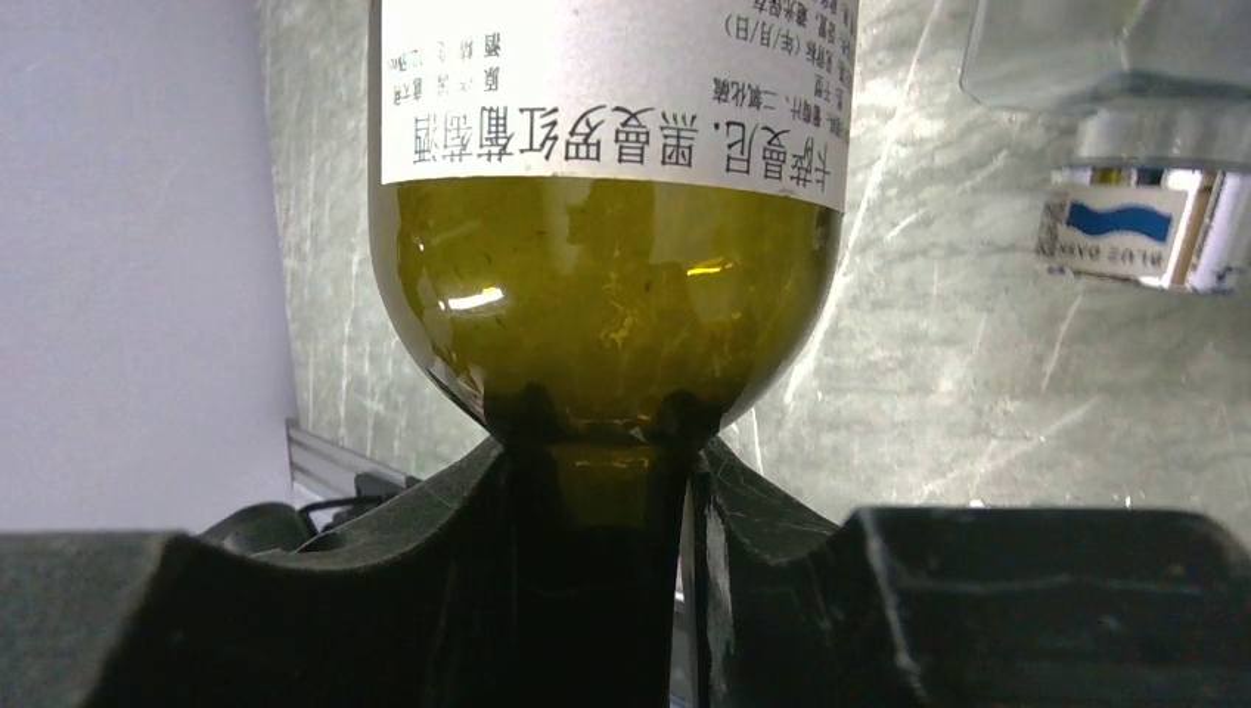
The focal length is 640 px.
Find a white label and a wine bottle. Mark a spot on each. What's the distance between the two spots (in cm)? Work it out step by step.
White label: at (1110, 224), depth ≈ 11.6 cm
Wine bottle: at (610, 133), depth ≈ 7.4 cm
Difference in the image plane ≈ 9.0 cm
Depth difference = 11.6 - 7.4 = 4.2 cm
Distance = √(difference in the image plane² + depth difference²) = √(9.0² + 4.2²) = 9.9 cm
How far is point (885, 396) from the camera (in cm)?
23.6
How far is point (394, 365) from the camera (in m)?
0.510
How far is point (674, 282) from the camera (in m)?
0.080
